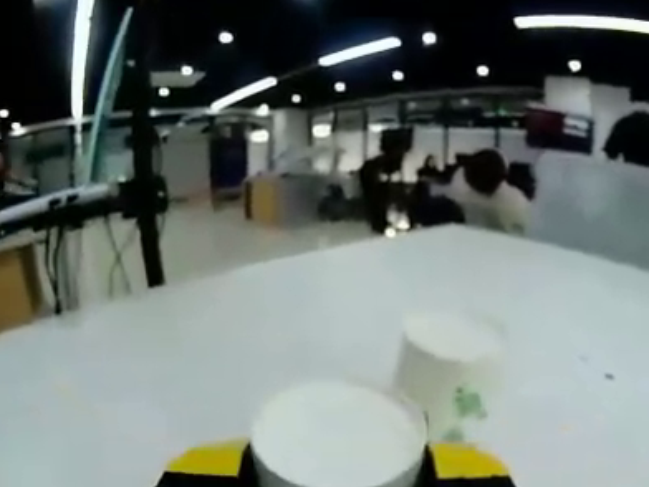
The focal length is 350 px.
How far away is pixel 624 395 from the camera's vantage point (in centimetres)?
19.1

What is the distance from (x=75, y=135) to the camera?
487.3cm

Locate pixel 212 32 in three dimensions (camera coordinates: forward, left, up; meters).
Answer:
(3.784, 1.428, 2.779)

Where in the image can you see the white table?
(648, 434)

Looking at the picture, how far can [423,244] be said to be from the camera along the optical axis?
2.373 ft

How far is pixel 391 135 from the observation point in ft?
15.24

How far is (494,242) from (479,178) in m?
0.94

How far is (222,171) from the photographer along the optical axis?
555.5 centimetres

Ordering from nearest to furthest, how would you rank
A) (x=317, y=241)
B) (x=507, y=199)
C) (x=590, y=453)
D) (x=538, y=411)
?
(x=590, y=453) → (x=538, y=411) → (x=507, y=199) → (x=317, y=241)

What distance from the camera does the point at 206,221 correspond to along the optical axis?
5.65 meters

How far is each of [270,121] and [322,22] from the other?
80.59 inches

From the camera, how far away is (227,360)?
0.28 metres

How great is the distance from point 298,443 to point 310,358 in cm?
20.6

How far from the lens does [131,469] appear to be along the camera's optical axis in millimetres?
149

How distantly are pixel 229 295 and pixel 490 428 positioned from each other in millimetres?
342

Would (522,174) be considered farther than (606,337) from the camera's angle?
Yes

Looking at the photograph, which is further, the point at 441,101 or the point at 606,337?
the point at 441,101

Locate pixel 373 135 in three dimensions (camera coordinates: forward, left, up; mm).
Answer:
(5479, -777, 1776)
